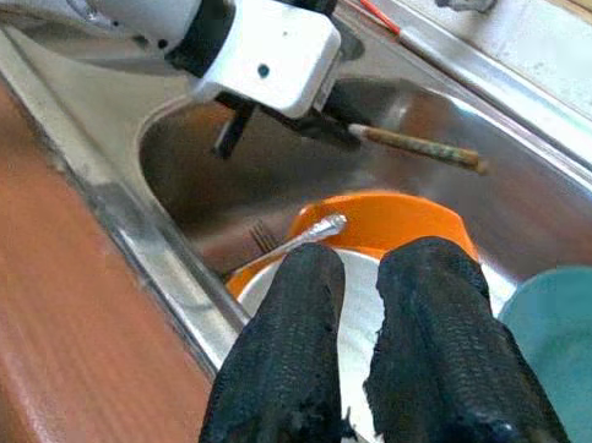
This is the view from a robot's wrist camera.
the point at (220, 342) further from lens than the point at (277, 278)
Options: No | Yes
Yes
Report the depth value at the point at (118, 311).
Options: 8 cm | 23 cm | 13 cm | 40 cm
23 cm
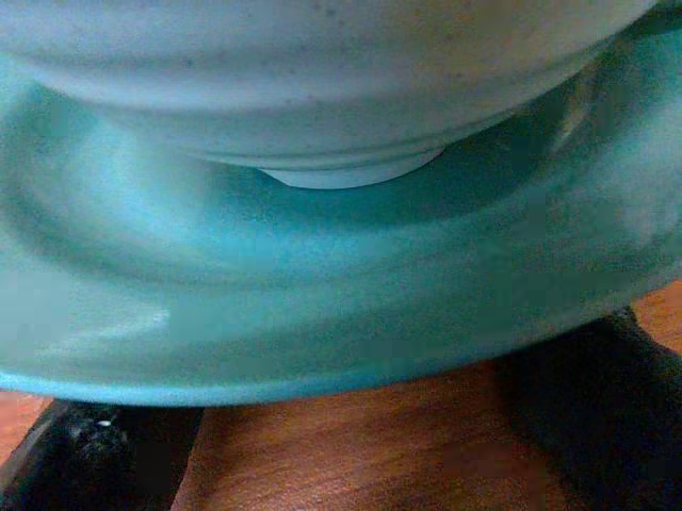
the point at (413, 482) further from lens than the point at (62, 151)
Options: Yes | No
No
Report the depth value at the point at (539, 449).
Options: 5 cm | 15 cm | 26 cm | 9 cm
9 cm
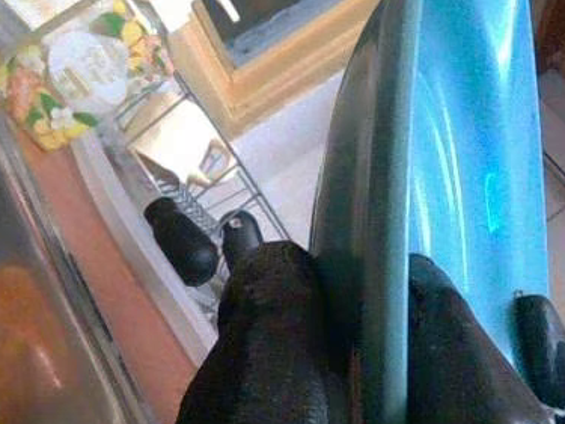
the point at (240, 390) further from lens than the point at (443, 254)
Options: No | Yes
No
Report the depth value at the point at (65, 39).
Options: 63 cm | 42 cm
42 cm
